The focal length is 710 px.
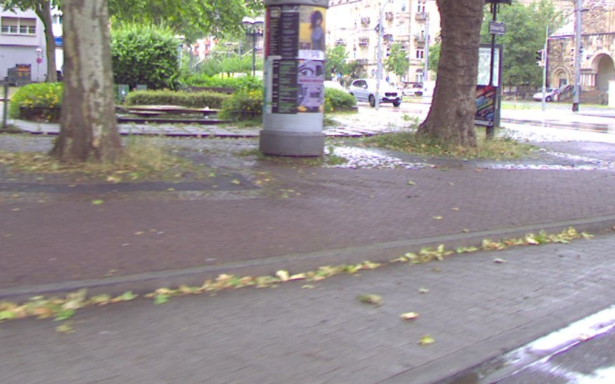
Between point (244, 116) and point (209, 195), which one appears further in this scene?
point (244, 116)

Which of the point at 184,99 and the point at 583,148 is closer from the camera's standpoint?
the point at 583,148

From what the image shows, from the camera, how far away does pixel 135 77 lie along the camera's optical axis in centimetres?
2826

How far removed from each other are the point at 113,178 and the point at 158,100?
1494 centimetres

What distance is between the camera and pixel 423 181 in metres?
9.89

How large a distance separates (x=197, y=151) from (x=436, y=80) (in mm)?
5215

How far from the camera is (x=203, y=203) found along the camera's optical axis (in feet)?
24.7

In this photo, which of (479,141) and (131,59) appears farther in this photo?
(131,59)

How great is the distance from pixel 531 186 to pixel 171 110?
40.3ft

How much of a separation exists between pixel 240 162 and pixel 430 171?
2.84m

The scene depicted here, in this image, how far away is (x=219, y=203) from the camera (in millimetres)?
7619

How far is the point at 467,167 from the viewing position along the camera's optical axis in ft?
38.7

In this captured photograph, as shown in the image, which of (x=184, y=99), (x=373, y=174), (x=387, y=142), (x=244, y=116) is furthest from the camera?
(x=184, y=99)

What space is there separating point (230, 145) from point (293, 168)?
3.19 m

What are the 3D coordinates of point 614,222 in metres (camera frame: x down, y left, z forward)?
(0.28, -3.21, 8.07)

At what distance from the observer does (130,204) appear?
7.25 metres

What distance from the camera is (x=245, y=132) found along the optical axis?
50.5ft

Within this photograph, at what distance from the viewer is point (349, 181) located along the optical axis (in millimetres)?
9397

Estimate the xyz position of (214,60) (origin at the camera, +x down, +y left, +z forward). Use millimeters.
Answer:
(-8002, 5959, 44646)

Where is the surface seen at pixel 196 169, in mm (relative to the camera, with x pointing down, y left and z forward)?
(-276, 1484, 9430)

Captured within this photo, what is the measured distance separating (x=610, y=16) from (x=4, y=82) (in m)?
74.7

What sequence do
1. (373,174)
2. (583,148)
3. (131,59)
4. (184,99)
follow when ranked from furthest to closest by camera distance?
(131,59)
(184,99)
(583,148)
(373,174)

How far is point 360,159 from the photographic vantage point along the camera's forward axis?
1211 centimetres
